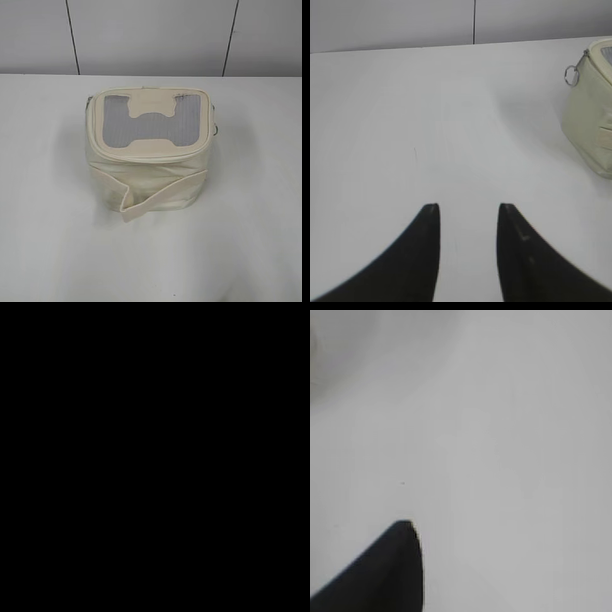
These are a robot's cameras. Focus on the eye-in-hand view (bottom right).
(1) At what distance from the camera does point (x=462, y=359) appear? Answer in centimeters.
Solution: About 44.4 centimeters.
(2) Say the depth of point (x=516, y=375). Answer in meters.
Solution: That's 0.424 meters.
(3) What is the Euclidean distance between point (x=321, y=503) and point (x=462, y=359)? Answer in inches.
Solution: 6.3 inches or so.
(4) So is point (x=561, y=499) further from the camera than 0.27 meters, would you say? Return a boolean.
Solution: true
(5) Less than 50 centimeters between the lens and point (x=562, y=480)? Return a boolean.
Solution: true
